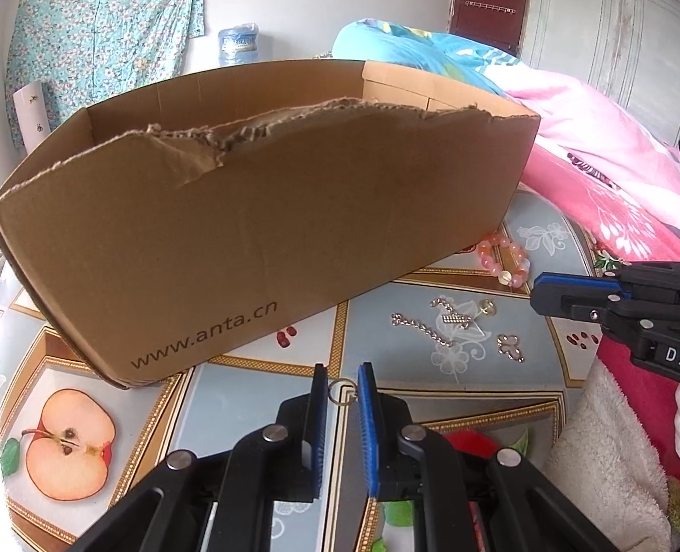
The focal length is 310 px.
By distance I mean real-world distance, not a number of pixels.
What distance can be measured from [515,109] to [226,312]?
0.791 ft

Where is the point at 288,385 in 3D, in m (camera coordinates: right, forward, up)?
(-0.025, 0.139, -0.052)

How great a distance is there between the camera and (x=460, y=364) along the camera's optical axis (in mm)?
153

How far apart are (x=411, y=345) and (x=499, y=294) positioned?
0.279 ft

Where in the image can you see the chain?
(418, 327)

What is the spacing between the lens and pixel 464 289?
0.196m

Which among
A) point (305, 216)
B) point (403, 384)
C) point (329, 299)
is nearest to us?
point (305, 216)

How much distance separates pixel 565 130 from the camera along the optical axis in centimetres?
42.4

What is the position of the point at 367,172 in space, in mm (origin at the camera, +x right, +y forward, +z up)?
(11, 122, 43)

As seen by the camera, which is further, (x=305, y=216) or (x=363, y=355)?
(x=363, y=355)

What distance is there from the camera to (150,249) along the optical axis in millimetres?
89

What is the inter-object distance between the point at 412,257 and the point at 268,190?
113 millimetres

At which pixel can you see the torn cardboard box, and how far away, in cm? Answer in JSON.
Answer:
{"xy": [263, 244], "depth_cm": 11.8}

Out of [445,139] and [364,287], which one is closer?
[445,139]

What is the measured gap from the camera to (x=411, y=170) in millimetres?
135

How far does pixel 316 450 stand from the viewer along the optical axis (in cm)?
7.2

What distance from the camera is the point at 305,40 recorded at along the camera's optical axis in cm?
178.4

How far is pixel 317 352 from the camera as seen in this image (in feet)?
0.505

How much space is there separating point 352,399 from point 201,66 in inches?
87.94

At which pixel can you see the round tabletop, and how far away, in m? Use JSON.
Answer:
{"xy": [438, 379], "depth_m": 0.146}

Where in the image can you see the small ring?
(340, 392)
